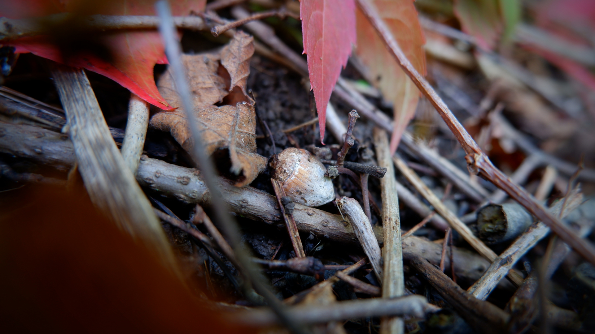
3D distance between the twig at pixel x=341, y=311 and the snail shell at pixel x=303, y=177 = 3.7 centimeters.
depth of the snail shell at pixel x=303, y=177 = 9.5 centimeters.
the forked twig at pixel x=288, y=219 distance from the pale dry stick at pixel x=107, y=164 = 4.8 centimeters.
nearer item, the twig at pixel x=341, y=311 vs the dry brown leaf at pixel x=212, y=117 = The twig.
viewer distance to the dark brown branch at pixel x=347, y=138 = 9.6 centimeters.
d(the dark brown branch at pixel x=347, y=138, the dry brown leaf at pixel x=212, y=117) = 4.0 centimeters.
